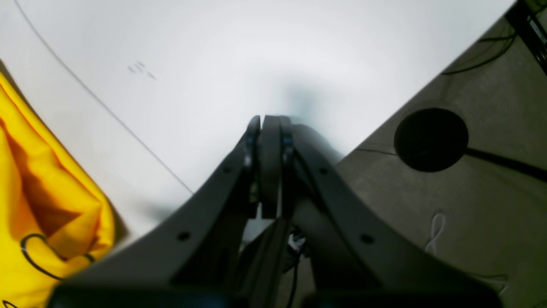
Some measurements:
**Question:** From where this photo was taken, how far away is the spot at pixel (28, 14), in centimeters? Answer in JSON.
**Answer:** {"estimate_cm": 14.0}

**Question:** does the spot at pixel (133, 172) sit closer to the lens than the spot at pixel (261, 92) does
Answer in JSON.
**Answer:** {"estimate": false}

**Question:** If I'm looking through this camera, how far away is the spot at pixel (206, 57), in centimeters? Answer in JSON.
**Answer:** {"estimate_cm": 12.9}

